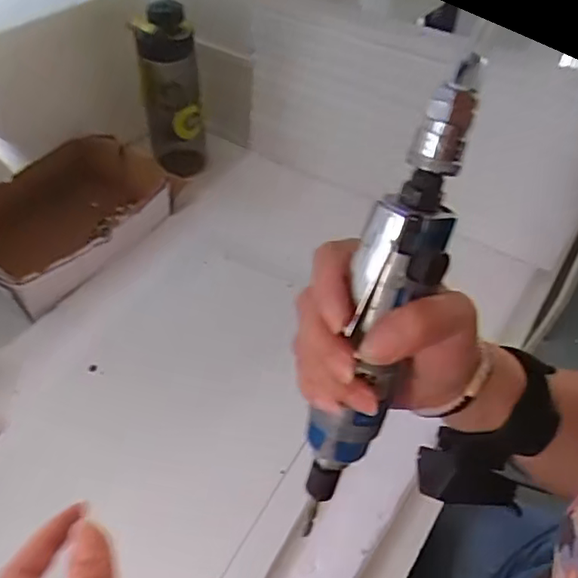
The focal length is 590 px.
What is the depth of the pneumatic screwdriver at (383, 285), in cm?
28.6
